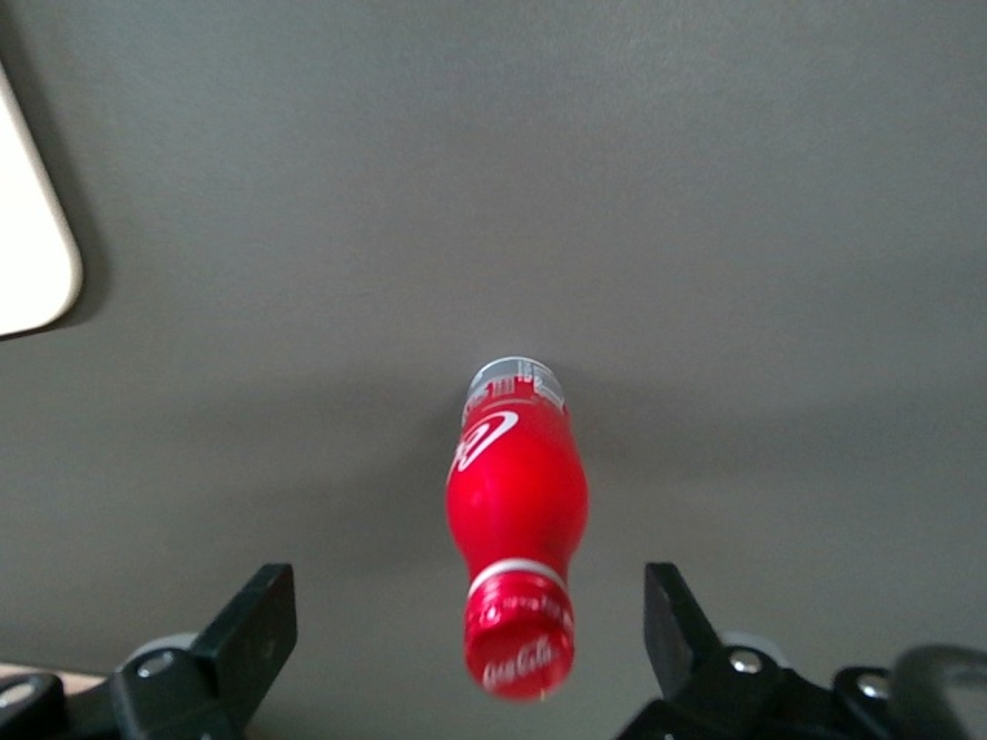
The arm brings its fingertips to the bottle @ (515, 489) by translating the gripper 14 mm to the right, 15 mm up and 25 mm forward.
